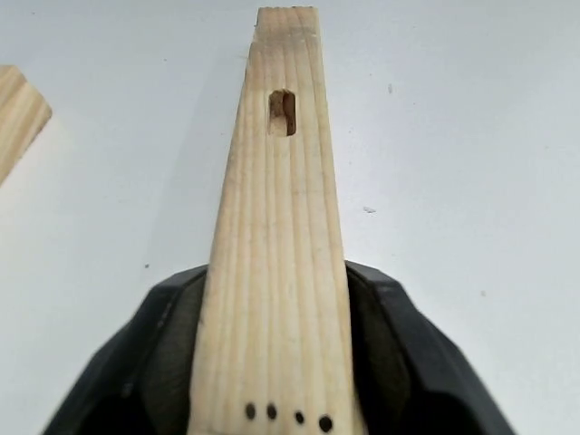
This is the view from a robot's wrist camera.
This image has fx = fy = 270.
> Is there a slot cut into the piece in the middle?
Yes, there is a slot toward its far end.
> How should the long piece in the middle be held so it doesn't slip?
Firmly, by its two long sides.
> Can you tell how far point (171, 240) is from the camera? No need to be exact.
12 centimetres.
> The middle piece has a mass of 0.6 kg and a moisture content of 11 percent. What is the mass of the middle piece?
The mass of the middle piece is 0.6 kg.
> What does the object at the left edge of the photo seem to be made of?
It seems to be made of light-coloured wood.
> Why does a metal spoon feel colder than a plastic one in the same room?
Metal conducts heat away from your hand faster than plastic does.
